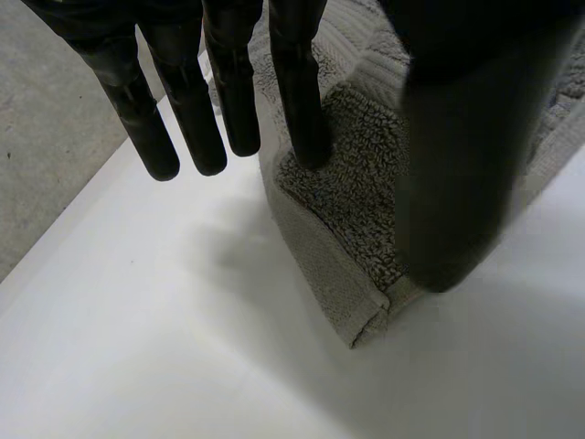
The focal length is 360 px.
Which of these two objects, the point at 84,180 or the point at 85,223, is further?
the point at 84,180

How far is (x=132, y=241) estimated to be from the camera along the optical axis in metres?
0.286

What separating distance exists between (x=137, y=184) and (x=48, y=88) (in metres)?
0.289

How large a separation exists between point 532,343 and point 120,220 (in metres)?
0.332

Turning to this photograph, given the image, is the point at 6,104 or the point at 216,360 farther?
the point at 6,104

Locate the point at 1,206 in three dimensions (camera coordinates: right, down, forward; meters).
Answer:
(-0.415, -0.023, 0.505)

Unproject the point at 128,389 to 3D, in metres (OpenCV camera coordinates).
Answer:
(-0.082, 0.083, 0.176)

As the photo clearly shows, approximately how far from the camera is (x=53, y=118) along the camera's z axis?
531 mm

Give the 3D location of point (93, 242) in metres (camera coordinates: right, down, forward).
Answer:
(-0.194, 0.020, 0.347)

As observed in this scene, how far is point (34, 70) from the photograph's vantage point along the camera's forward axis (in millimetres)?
510

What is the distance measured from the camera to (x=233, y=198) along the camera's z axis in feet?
0.746

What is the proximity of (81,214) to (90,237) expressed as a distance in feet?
0.360

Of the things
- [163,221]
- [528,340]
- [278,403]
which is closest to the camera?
[528,340]

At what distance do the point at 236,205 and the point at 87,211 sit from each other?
316mm

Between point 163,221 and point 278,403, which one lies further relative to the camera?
point 163,221

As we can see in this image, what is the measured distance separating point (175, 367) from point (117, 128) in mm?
534

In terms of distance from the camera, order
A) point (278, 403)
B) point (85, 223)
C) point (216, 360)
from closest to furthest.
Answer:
1. point (278, 403)
2. point (216, 360)
3. point (85, 223)

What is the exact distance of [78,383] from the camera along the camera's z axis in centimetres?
20.8

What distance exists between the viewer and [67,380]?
8.58 inches

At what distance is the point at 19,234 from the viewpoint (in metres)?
0.523

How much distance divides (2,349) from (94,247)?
124mm

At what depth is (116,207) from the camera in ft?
1.226

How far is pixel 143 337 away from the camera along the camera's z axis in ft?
0.640
